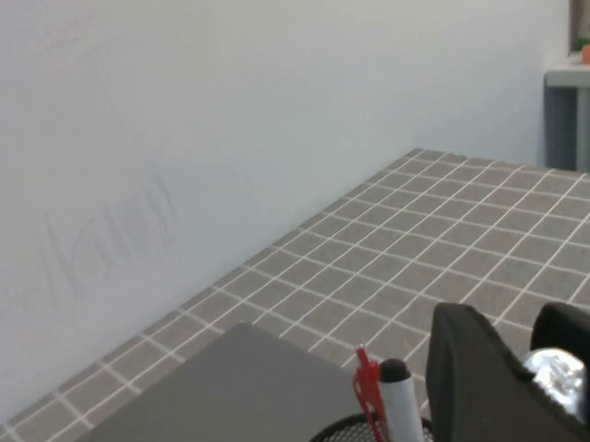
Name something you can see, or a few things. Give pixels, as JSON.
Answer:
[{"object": "red-clipped white pen", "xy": [395, 405]}]

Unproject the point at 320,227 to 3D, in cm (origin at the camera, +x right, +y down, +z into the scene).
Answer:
(3.9, -0.1, 69.1)

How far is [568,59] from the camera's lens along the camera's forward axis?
112.3 centimetres

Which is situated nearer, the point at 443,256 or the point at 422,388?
the point at 422,388

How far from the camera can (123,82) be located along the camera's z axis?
1.670ft

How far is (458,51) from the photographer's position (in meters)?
0.864

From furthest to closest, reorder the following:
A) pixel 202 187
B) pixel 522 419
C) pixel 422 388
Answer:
1. pixel 202 187
2. pixel 422 388
3. pixel 522 419

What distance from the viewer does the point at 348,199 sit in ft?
2.446

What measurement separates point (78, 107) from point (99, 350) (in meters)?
0.236

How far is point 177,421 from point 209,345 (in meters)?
0.088

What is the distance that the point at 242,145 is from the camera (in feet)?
2.032

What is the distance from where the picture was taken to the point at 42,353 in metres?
0.515

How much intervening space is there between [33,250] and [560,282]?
0.466 metres

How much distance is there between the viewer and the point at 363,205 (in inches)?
28.35

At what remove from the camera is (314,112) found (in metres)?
0.684

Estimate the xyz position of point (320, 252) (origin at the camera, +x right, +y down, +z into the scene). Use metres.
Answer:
(0.036, 0.028, 0.640)

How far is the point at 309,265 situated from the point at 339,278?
47 mm

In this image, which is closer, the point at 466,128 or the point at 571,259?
the point at 571,259
